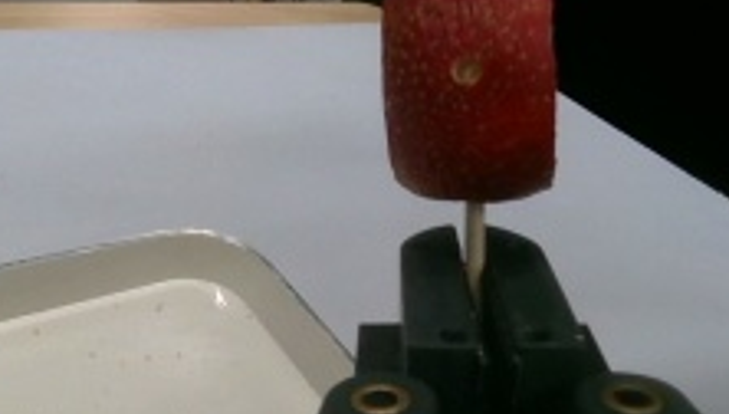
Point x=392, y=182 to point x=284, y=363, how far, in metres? roughly 0.149 metres
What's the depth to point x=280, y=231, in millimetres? roughly 314 millimetres
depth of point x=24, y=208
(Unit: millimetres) roughly 287 millimetres
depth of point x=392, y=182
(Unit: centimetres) roughly 37.1 centimetres
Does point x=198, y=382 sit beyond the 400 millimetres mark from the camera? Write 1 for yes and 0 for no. 0
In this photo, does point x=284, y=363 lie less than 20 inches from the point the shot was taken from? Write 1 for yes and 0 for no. 1
